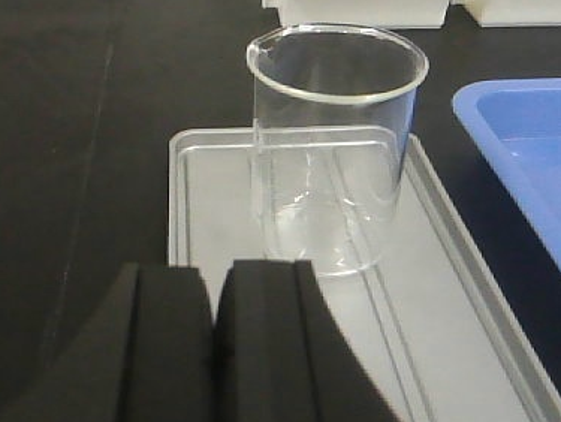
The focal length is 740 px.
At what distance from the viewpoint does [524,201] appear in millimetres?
358

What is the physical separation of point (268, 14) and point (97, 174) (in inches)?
10.23

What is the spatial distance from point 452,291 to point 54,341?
177 millimetres

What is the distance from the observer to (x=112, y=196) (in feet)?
1.29

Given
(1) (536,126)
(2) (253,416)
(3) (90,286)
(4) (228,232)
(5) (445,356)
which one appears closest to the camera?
(2) (253,416)

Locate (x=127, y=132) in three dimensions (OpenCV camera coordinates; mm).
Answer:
(-93, -48, 446)

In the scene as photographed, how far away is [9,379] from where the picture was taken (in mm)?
295

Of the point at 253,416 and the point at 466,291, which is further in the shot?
the point at 466,291

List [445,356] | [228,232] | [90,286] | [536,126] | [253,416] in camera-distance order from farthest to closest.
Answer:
[536,126]
[228,232]
[90,286]
[445,356]
[253,416]

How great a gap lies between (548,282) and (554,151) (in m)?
0.12

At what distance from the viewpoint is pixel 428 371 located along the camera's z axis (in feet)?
1.02

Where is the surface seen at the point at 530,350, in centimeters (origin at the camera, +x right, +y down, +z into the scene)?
(9.8, 5.4, 31.1)

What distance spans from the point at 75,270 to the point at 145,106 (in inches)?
6.27

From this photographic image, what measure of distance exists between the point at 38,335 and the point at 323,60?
0.587 feet

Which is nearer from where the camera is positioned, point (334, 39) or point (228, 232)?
point (334, 39)

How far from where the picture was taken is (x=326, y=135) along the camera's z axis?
30.4 cm

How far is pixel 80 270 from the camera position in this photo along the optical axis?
1.137ft

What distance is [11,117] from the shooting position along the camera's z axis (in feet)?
1.49

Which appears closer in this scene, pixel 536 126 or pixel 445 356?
pixel 445 356

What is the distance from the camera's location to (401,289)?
0.35 m

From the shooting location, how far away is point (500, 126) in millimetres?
450

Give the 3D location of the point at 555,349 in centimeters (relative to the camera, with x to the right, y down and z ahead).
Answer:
(11.3, 5.6, 32.8)

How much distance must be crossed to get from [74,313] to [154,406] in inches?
9.96
